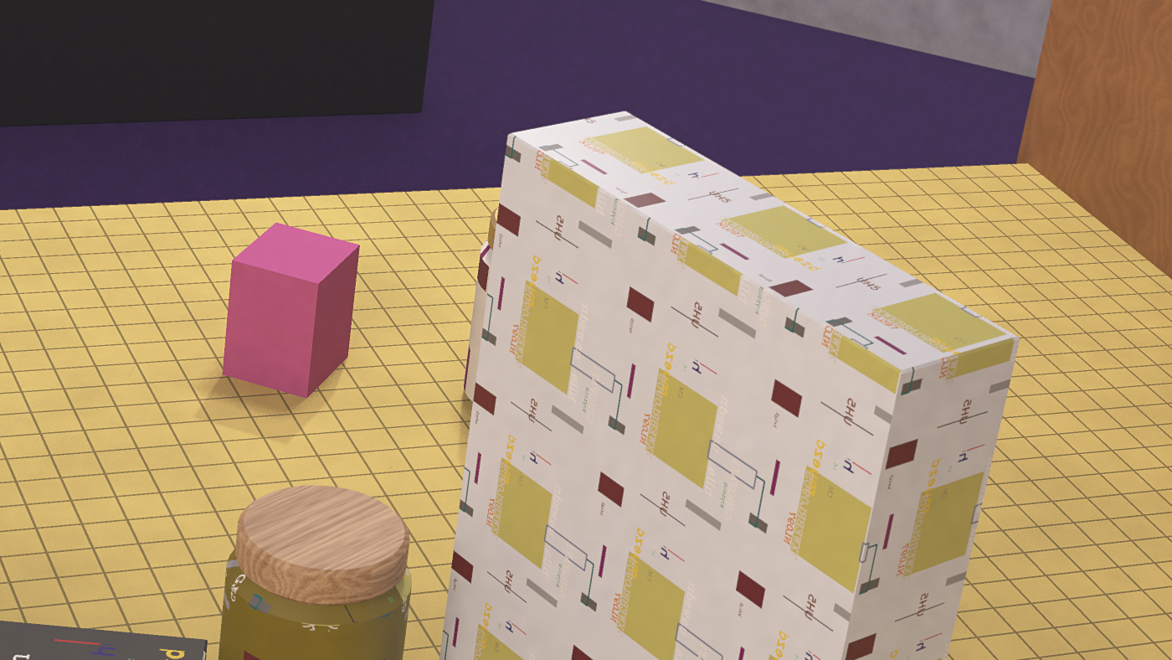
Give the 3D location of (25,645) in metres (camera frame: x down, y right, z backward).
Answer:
(0.117, -0.208, -1.025)

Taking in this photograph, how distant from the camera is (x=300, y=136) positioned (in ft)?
12.70

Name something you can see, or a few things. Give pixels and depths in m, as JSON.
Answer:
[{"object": "block", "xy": [290, 309], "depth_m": 1.321}]

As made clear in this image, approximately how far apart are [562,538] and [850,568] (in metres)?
0.14

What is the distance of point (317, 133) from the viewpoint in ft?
12.75

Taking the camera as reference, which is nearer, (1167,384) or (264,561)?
(264,561)

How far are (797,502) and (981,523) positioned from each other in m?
0.47

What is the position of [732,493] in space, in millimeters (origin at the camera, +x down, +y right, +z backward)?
(53, 47, -887)

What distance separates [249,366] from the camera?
134.1cm

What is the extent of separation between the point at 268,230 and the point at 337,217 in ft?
0.57

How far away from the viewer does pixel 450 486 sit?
128.1 cm

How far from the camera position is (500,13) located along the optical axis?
441.6cm

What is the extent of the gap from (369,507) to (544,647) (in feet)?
0.27

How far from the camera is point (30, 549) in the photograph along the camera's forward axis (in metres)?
1.19

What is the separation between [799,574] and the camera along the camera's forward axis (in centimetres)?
87.0

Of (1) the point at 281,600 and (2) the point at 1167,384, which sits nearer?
(1) the point at 281,600

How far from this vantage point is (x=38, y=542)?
1.19 metres

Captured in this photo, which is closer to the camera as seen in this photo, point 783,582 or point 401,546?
point 783,582
